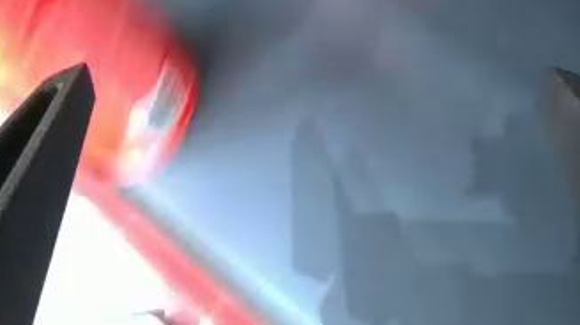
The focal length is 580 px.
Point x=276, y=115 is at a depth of 259 millimetres.
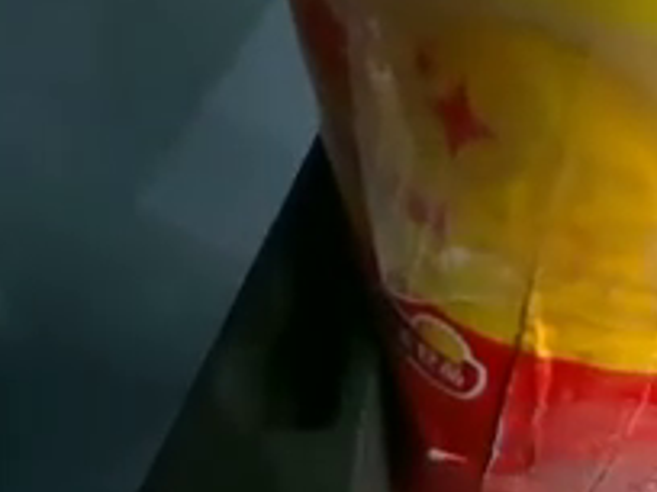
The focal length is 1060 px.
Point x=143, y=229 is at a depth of 271 millimetres.
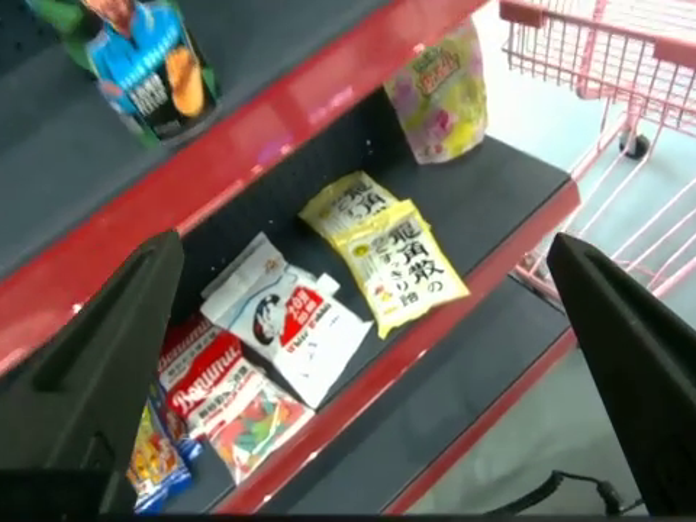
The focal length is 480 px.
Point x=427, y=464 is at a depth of 930 millimetres.
